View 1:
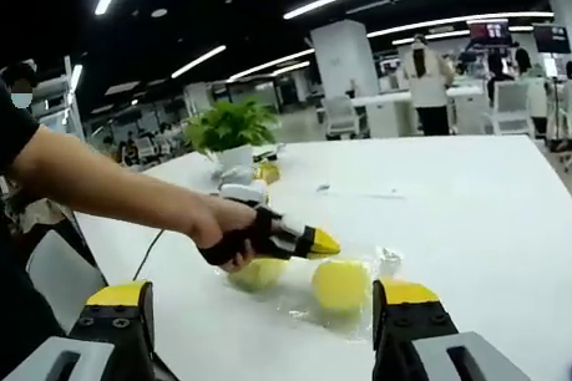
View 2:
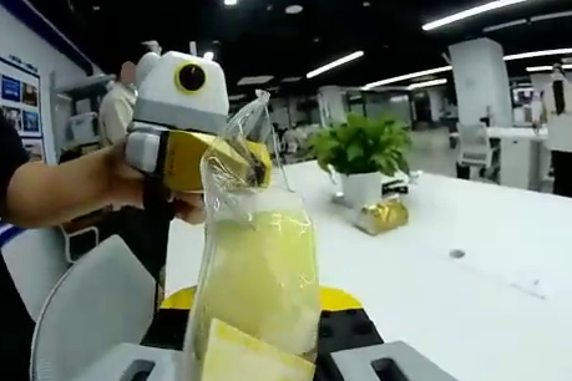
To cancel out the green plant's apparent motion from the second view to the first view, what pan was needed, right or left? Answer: Left
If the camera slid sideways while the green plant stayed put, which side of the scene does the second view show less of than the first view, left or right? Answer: Right
